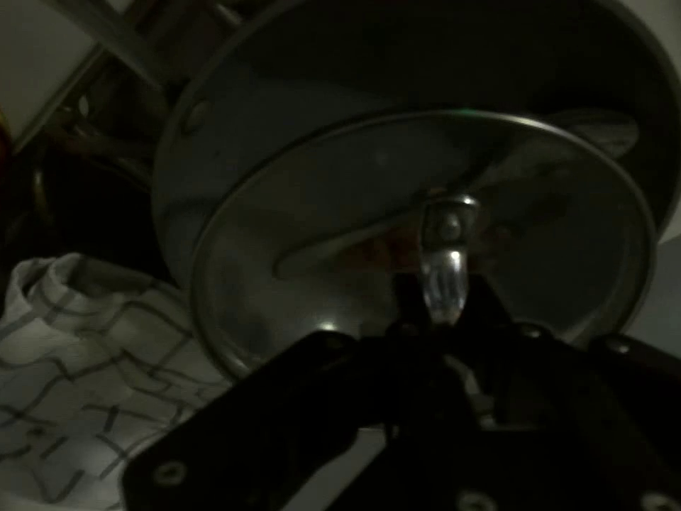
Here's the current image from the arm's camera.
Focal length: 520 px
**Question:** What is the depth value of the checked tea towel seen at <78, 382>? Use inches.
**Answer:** 11.8 inches

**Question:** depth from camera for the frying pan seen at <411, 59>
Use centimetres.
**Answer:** 17.3 centimetres

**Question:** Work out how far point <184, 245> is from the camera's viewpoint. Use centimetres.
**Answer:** 20.7 centimetres

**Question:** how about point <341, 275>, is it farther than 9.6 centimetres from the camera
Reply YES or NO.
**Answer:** YES

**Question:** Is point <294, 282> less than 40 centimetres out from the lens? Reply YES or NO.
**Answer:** YES

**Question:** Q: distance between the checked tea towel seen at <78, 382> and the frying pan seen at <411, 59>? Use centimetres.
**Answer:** 25.5 centimetres

